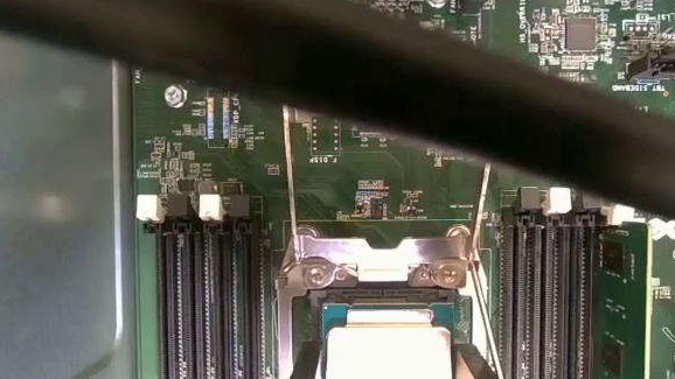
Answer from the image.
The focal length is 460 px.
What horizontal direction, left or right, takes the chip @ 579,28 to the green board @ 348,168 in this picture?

left

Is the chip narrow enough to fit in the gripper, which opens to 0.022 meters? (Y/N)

Y

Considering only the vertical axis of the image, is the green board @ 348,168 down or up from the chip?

down

